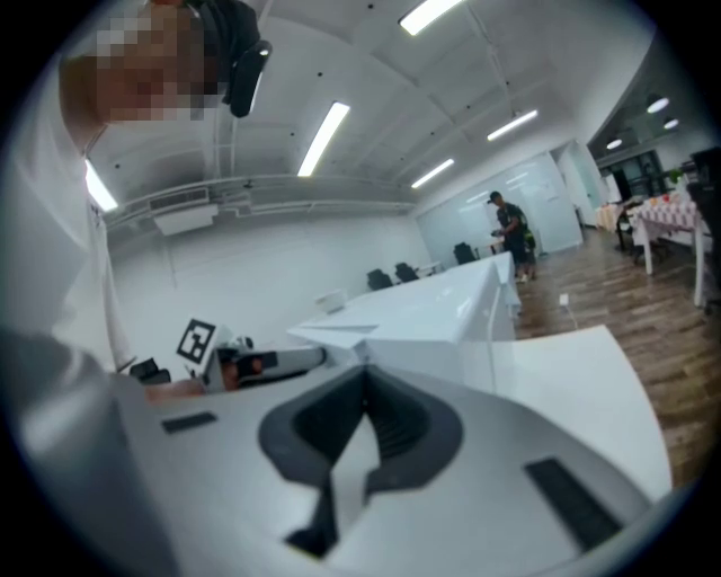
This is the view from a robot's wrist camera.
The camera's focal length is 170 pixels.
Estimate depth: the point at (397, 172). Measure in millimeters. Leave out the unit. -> 4410
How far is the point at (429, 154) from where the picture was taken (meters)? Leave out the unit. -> 3.855
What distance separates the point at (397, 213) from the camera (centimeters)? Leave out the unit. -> 526.9
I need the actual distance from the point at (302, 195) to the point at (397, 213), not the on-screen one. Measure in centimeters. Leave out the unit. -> 319.2
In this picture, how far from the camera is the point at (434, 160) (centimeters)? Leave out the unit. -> 414.5
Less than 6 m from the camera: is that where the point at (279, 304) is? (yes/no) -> yes
